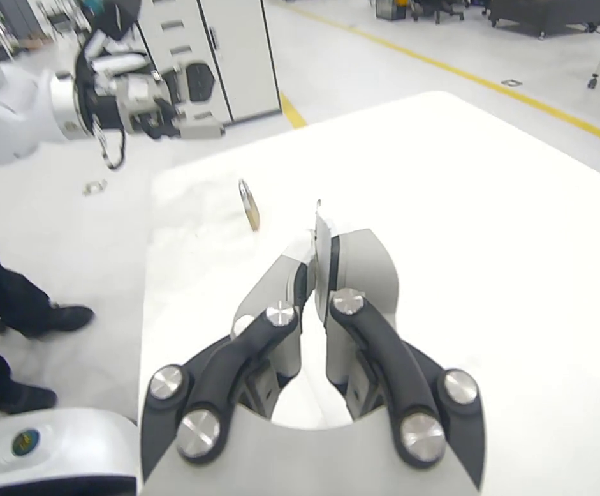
(1) What distance is point (x=165, y=57) from the camera at, in metres?
Solution: 1.88 m.
(2) What is the depth value of the padlock seen at (x=249, y=203), in metres?
Solution: 0.41 m.
(3) Now find how far point (x=528, y=394) is from the padlock seen at (x=249, y=203). Report lengths in metres.
Solution: 0.34 m.
(4) Tell me how far into the scene point (x=528, y=394) sits, measured from the camera. Report lengths in metres.
Solution: 0.23 m.
